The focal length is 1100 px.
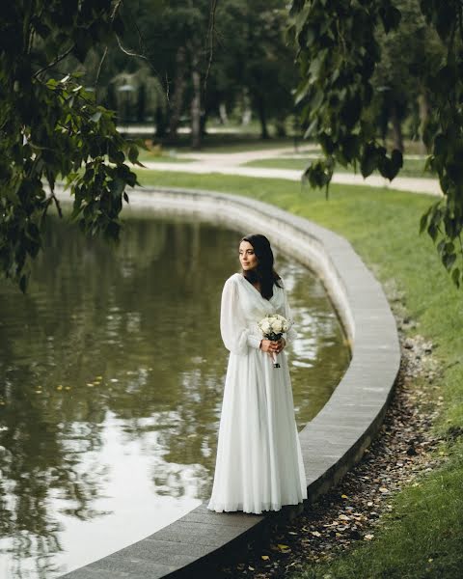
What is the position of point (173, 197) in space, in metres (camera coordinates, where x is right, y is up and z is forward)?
(-1.93, 3.05, 36.34)

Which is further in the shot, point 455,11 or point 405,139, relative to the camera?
point 405,139

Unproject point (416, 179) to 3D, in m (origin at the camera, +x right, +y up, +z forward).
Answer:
(6.26, 3.75, 37.19)

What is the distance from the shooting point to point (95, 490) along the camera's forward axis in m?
9.01

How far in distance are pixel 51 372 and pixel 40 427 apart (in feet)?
7.94

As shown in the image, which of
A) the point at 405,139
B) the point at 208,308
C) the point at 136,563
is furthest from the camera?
the point at 405,139

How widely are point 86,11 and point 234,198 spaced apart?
2741cm

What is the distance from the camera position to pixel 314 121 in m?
5.16

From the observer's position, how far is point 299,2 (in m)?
5.16

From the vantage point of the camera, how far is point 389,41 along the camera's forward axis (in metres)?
34.8

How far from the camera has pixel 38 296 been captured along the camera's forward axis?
1850 cm

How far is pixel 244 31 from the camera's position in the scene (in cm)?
6425

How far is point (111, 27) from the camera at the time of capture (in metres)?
5.31

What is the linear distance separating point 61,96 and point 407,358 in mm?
7358

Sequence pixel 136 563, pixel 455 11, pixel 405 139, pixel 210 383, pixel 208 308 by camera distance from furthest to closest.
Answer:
1. pixel 405 139
2. pixel 208 308
3. pixel 210 383
4. pixel 136 563
5. pixel 455 11

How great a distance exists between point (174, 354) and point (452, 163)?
368 inches

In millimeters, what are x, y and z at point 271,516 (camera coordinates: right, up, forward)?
(258, -1466, 7078)

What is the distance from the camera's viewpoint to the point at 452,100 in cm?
517

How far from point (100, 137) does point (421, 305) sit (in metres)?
9.56

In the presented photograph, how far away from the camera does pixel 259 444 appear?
273 inches

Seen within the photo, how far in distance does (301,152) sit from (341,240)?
36790 mm

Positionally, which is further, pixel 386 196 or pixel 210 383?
pixel 386 196

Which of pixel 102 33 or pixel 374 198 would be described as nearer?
pixel 102 33
